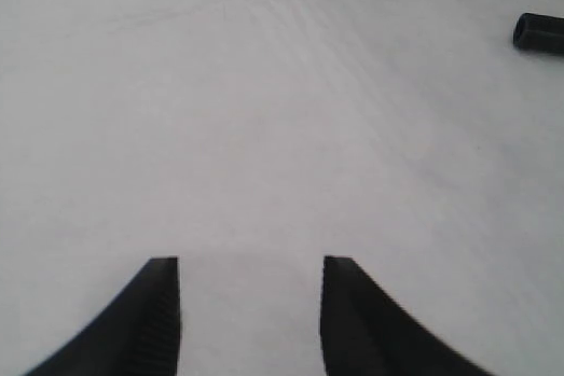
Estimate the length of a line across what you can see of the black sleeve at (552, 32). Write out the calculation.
True size ≈ 1.8 cm
Endpoints: (549, 54), (554, 18)
Apparent size = sqrt((554 - 549)^2 + (54 - 18)^2) = 36 px
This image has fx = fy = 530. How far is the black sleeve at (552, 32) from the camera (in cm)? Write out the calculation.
Depth = focal length * true size / apparent size = 530 * 1.8 / 36 = 26.5 cm
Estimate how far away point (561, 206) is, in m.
0.22
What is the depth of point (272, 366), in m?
0.18
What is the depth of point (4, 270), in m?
0.20
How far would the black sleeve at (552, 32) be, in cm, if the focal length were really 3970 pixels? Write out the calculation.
Depth = focal length * true size / apparent size = 3970 * 1.8 / 36 = 198.5 cm
